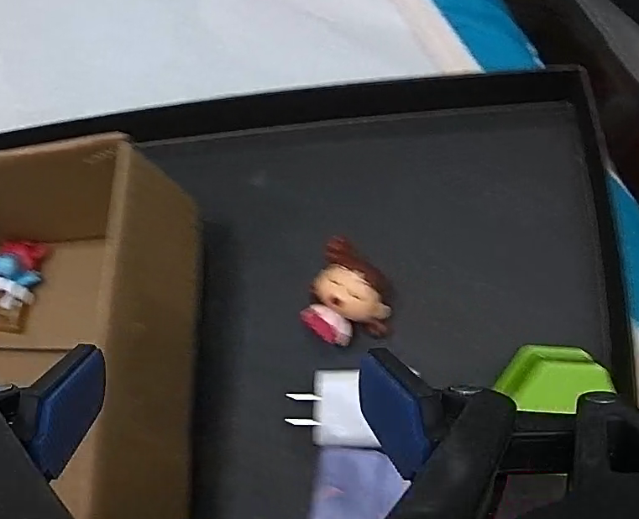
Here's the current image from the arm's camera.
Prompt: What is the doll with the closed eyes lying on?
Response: A black tray

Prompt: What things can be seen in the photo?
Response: A cardboard box with a red and blue figurine inside, a brown-haired doll figurine, a white plug with metal prongs, a pale purple item, a green object, a black tray, and dark gripper fingers with blue pads.

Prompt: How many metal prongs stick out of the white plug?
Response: Two

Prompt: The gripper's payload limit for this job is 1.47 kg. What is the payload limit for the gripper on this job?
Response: 1.47 kg

Prompt: Farther one, the white plug at (335, 410) or the green block at (553, 376)?
Response: white plug

